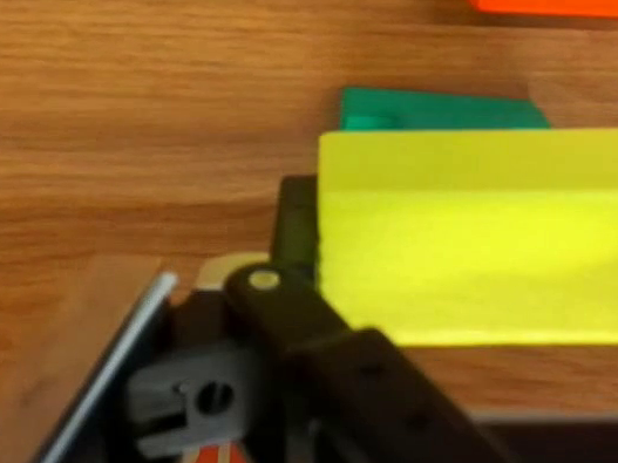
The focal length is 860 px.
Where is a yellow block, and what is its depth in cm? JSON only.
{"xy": [504, 233], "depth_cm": 14.2}
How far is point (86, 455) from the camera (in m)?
0.090
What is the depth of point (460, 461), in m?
0.079
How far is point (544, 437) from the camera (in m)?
0.094
